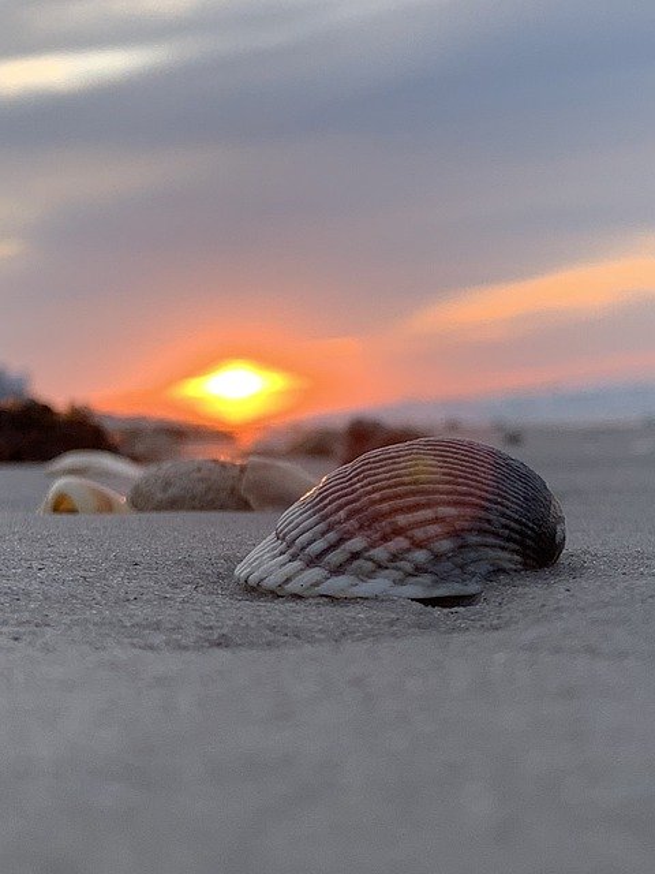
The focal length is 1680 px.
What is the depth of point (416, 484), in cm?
23.6
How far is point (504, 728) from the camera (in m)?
0.168
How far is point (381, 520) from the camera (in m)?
0.230
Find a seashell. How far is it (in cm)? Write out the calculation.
Position in the image: (412, 525)
Edges: (238, 566), (554, 500)
Size in pixels = √((554 - 238)² + (566 - 500)²) = 323 px
Actual size ≈ 4.5 cm
Distance = focal length × actual size / size in pixels = 1680 × 4.5 / 323 = 23.4 cm
